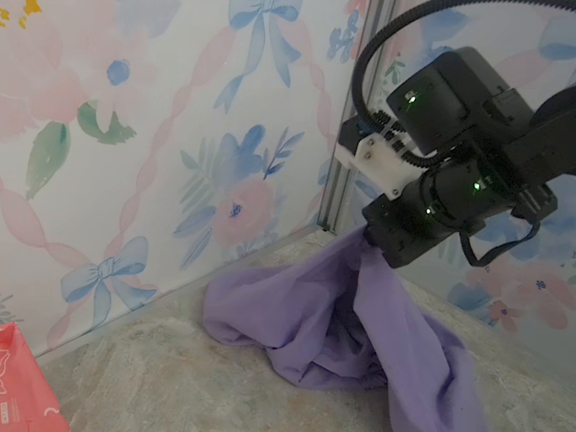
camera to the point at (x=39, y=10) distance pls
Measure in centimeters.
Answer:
~38.3 centimeters
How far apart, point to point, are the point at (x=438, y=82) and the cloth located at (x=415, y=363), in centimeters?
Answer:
~28.5 centimeters
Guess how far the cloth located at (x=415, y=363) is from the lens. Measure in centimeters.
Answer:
~54.5 centimeters
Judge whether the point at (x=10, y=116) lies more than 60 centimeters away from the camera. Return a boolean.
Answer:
false
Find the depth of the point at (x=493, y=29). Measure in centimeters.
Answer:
~73.6 centimeters
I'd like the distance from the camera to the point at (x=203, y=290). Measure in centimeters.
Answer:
~69.7 centimeters
